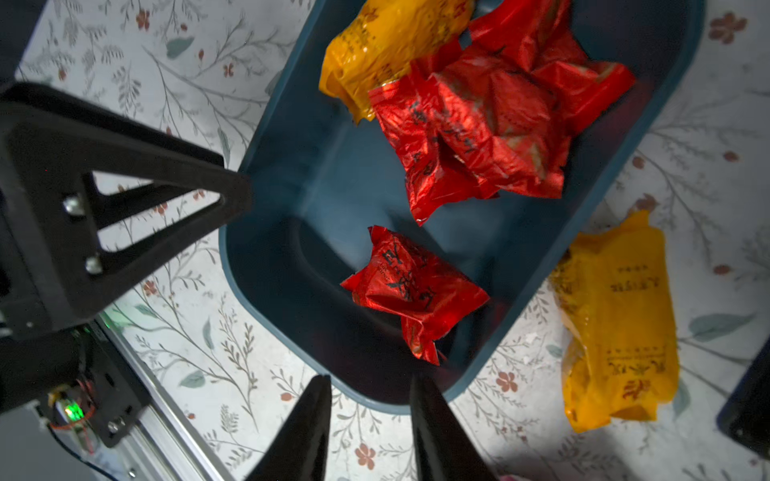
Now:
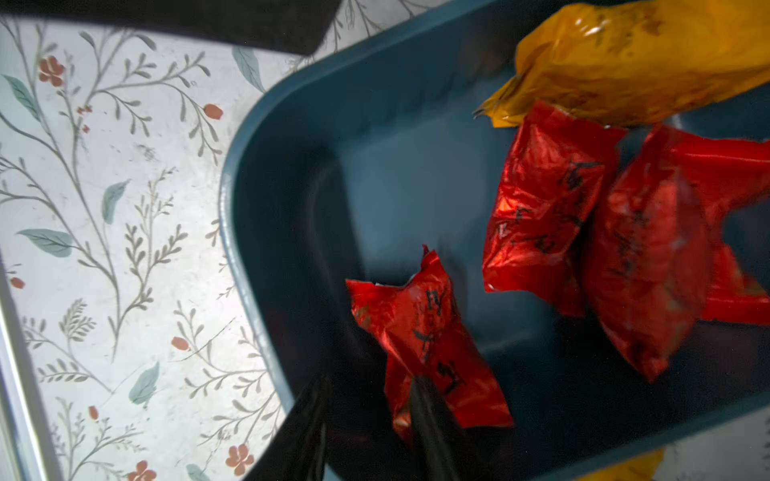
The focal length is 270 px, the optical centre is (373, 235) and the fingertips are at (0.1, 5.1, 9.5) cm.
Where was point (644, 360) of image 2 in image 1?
[541, 186]
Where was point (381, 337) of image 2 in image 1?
[368, 303]
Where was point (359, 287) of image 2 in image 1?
[349, 282]
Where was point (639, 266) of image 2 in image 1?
[472, 137]
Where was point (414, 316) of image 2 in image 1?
[381, 275]
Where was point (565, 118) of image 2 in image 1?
[393, 85]
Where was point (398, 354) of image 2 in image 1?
[383, 305]
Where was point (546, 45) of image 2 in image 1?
[330, 75]
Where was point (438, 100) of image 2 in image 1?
[327, 135]
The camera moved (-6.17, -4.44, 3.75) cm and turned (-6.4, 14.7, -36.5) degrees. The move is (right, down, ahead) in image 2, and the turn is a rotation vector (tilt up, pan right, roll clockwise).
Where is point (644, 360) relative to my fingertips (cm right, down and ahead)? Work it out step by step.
Match in image 1: (541, 186)
Lens distortion: small
Without the rotation = (541, 186) rotated by (6.4, -14.7, 36.5) degrees = (466, 242)
Disparity in x = 466 - 644 = -178 px
Pixels from centre = 466 - 373 = 93 px
Depth = (focal length · move right - pixels from centre · move ahead) / disparity = (270 · (-6.17) - 93 · 3.75) / (-178) = (-1665.9 - 348.75) / (-178) = -2014.65 / (-178) = 11.3 cm
Right of the camera ≈ 11.4 cm
Down from the camera ≈ 4.9 cm
Offset = (right, down, depth) - fingertips = (11.4, 4.9, 11.3) - (0.1, 5.1, 9.5) = (11.3, -0.2, 1.8) cm
Between the fingers? no
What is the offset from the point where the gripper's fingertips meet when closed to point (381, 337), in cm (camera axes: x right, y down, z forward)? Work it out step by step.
Match in image 1: (368, 303)
Lens distortion: small
Without the rotation = (368, 303) rotated by (6.4, -14.7, 36.5) degrees = (270, 238)
Disparity in x = 270 - 381 = -111 px
Pixels from centre = 270 - 373 = -103 px
Depth = (focal length · move right - pixels from centre · move ahead) / disparity = (270 · (-6.17) - (-103) · 3.75) / (-111) = (-1665.9 - (-386.25)) / (-111) = -1279.65 / (-111) = 11.5 cm
Right of the camera ≈ 0.4 cm
Down from the camera ≈ 4.0 cm
Offset = (right, down, depth) - fingertips = (0.4, 4.0, 11.5) - (0.1, 5.1, 9.5) = (0.3, -1.1, 2.0) cm
Between the fingers? no
